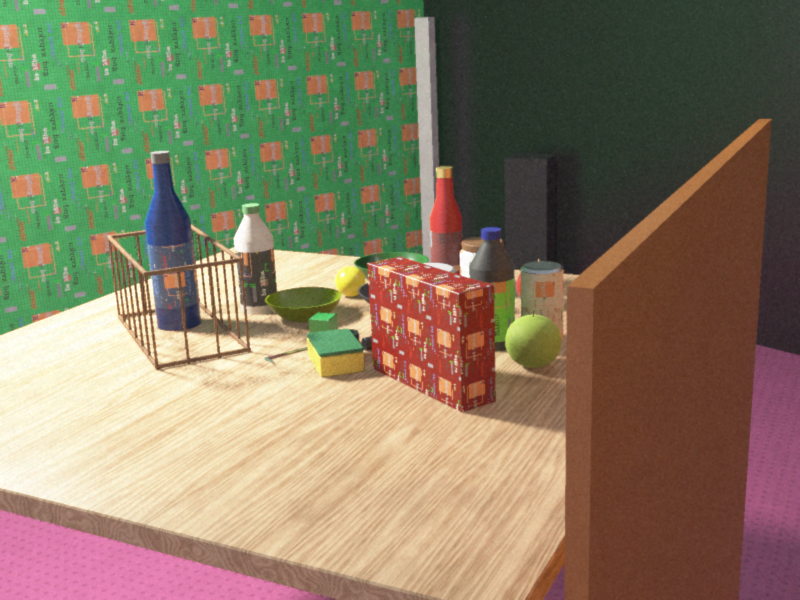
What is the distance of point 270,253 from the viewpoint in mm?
1692

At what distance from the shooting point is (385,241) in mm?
4975

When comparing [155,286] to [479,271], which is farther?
[155,286]

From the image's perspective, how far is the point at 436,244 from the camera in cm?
177.0

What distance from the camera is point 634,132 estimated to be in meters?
4.00

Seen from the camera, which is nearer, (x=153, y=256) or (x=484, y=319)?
(x=484, y=319)

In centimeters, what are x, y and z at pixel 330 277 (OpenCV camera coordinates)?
(-14.1, -4.6, 193.1)

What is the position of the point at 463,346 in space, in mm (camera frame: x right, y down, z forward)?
(82, 60, 1223)

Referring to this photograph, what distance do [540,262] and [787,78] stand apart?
2393mm

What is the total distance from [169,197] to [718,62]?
8.856ft

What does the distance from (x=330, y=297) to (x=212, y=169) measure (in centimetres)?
270.6

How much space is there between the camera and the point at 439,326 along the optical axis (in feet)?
4.10

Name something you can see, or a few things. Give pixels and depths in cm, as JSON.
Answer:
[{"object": "block", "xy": [323, 322], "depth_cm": 154.3}]

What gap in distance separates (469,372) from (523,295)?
0.900ft

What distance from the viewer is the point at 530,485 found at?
1.05 meters

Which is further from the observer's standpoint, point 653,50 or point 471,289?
point 653,50

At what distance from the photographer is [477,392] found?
1254mm

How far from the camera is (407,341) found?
132.2 cm
